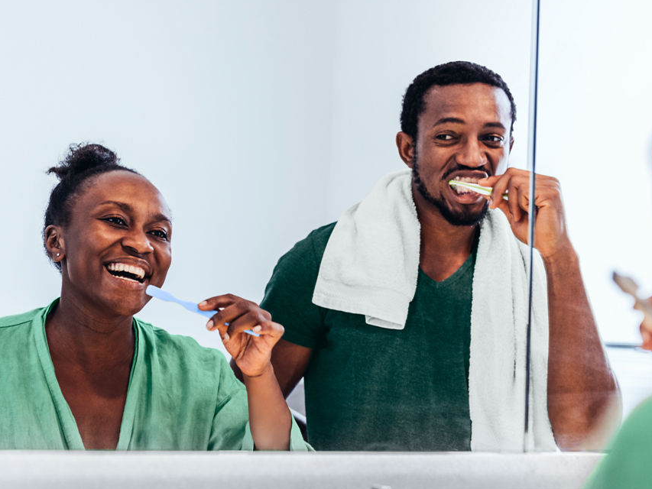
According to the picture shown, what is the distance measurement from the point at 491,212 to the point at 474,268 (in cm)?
8

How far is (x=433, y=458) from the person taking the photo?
0.91 metres

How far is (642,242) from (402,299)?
1.40 ft

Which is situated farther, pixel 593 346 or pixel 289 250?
pixel 593 346

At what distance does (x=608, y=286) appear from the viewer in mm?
1141

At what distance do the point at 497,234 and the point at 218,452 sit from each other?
50 cm

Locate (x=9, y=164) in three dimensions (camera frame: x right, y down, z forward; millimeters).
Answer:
(-318, -80, 763)

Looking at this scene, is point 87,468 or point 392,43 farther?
point 392,43

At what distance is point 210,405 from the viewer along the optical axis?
0.85 metres

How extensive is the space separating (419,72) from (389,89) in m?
0.06

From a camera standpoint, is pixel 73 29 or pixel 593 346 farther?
pixel 593 346

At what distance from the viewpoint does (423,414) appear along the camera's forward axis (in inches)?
37.9

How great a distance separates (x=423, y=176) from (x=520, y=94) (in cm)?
20

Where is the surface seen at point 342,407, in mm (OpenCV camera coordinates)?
(21, 202, 927)

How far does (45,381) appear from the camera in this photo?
0.78 metres

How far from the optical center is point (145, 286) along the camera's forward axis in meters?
0.83

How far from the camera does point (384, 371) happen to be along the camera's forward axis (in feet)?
3.18

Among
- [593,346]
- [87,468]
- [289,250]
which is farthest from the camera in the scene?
[593,346]

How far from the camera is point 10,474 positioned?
71 cm

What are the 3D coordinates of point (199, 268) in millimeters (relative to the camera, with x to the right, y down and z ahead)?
(-142, 27, 841)

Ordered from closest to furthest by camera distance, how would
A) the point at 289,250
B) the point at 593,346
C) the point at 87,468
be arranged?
the point at 87,468 < the point at 289,250 < the point at 593,346

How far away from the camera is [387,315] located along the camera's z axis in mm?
981

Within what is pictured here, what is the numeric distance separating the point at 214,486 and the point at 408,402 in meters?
0.29
